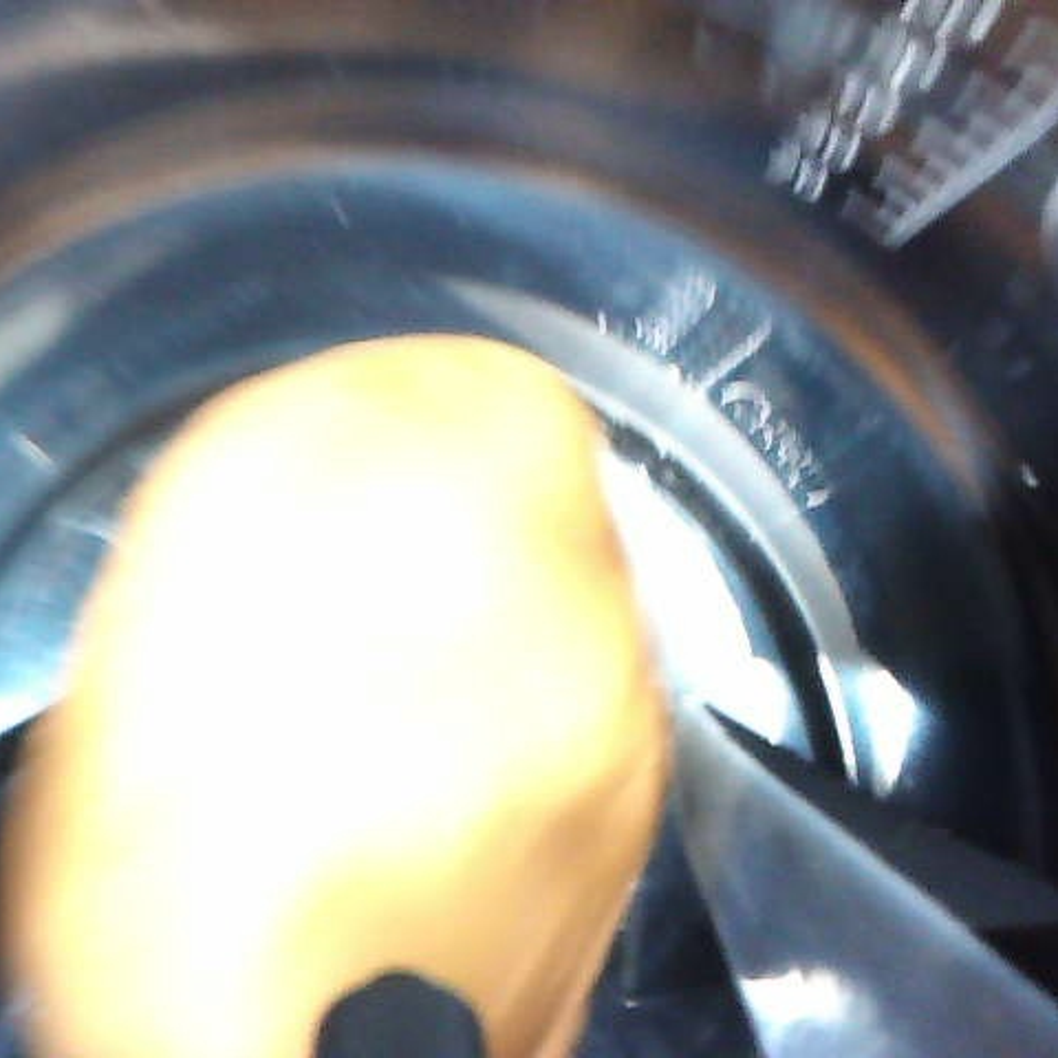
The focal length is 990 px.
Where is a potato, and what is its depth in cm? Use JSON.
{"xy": [333, 706], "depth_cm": 8.2}
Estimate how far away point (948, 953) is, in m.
0.073
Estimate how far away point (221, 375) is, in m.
0.153
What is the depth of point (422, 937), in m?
0.076
